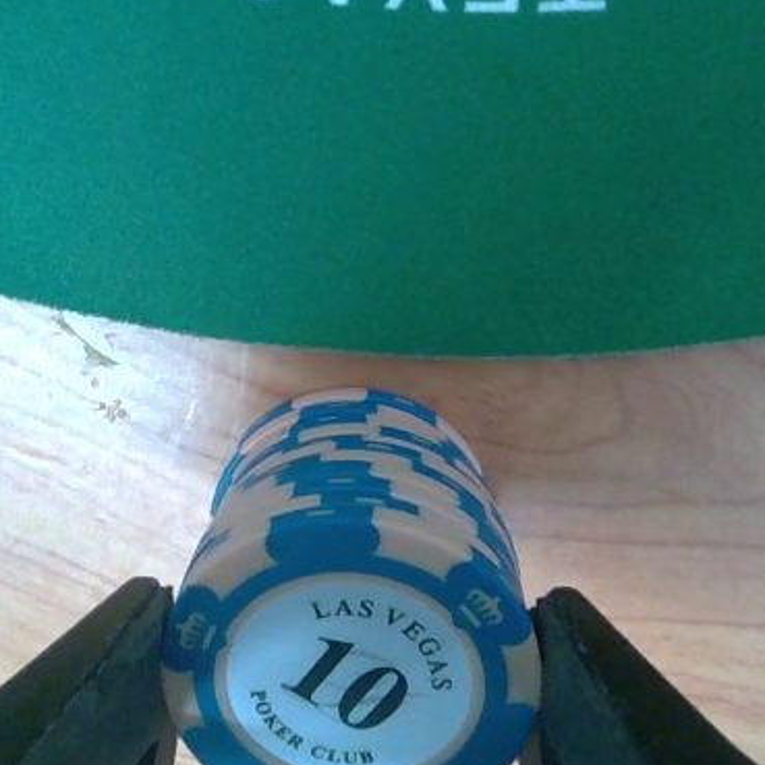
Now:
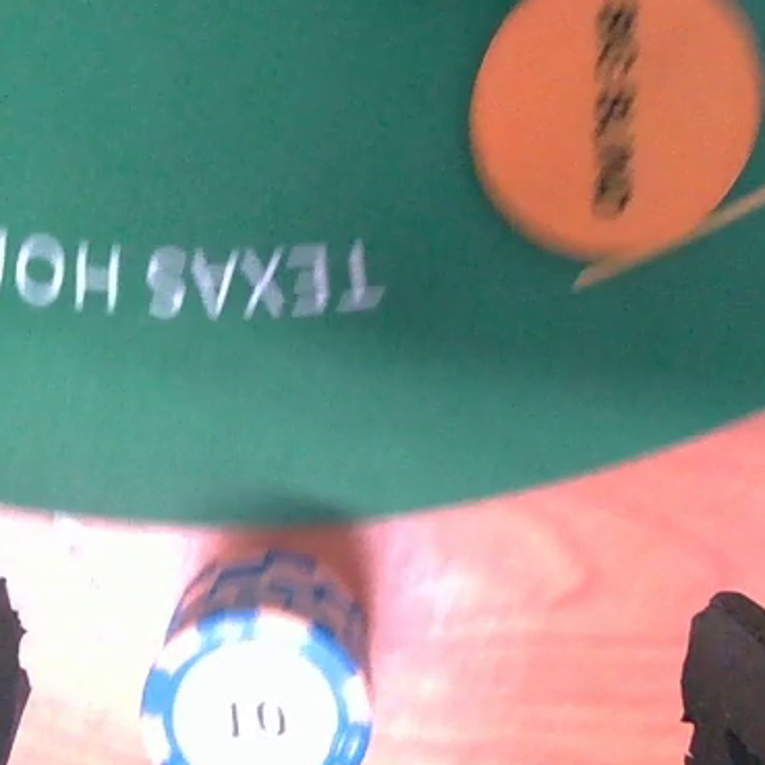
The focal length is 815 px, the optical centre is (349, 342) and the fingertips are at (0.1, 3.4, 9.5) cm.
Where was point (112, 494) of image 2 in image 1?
[151, 291]
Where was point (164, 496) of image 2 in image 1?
[227, 299]
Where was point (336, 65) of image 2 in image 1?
out of view
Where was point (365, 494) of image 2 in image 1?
[527, 318]
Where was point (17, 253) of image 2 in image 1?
out of view
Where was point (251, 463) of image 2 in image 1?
[364, 262]
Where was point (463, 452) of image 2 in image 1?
[686, 267]
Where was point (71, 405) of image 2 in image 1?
[101, 139]
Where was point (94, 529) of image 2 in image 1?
[120, 328]
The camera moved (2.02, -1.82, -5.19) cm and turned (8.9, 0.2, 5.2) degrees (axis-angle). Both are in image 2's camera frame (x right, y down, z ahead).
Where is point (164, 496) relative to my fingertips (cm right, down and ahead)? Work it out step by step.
In image 1: (227, 299)
Lens distortion: small
Without the rotation = (227, 299) rotated by (-8.9, -0.2, -5.2) degrees = (226, 437)
Parallax in x = 226 - 164 = 62 px
Pixels from centre = 226 - 349 = -123 px
Depth = (focal length × move right - pixels from centre × move ahead) / parallax = (815 × 2.02 - (-123) × (-5.19)) / 62 = (1646.3 - 638.37) / 62 = 1007.93 / 62 = 16.3 cm
Right of the camera = (x - centre x) × depth / focal length = (164 - 349) × 16.3 / 815 = -3.7 cm
Down from the camera = (y - centre y) × depth / focal length = (496 - 342) × 16.3 / 815 = 3.1 cm
Offset = (right, down, depth) - fingertips = (-3.7, 3.1, 16.3) - (0.1, 3.4, 9.5) = (-3.8, -0.3, 6.8) cm
Would the fingertips close on that exact spot? no
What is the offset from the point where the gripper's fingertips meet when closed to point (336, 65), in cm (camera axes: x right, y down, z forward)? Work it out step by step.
In image 1: out of view, so can't triangulate
Estimated depth ≈ 14.3 cm
Right of the camera = (x - centre x) × depth / focal length = (336 - 349) × 14.3 / 815 = -0.2 cm
Down from the camera = (y - centre y) × depth / focal length = (65 - 342) × 14.3 / 815 = -4.9 cm
Offset = (right, down, depth) - fingertips = (-0.2, -4.9, 14.3) - (0.1, 3.4, 9.5) = (-0.3, -8.3, 4.8) cm
Would the fingertips close on that exact spot? no
